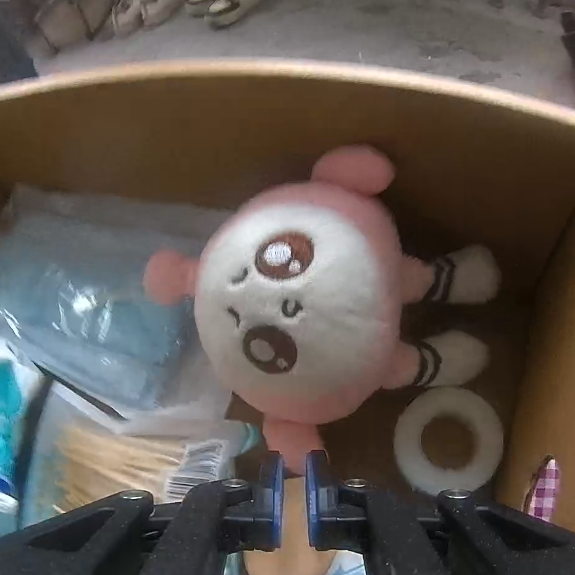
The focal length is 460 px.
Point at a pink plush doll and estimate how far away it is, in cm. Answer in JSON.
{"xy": [299, 285], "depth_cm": 15.5}
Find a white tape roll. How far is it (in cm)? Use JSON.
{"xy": [454, 402], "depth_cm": 19.5}
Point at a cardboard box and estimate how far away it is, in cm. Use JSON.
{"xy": [522, 176], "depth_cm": 14.8}
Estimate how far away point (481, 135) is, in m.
0.140
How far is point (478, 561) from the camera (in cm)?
6.8
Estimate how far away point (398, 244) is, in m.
0.174
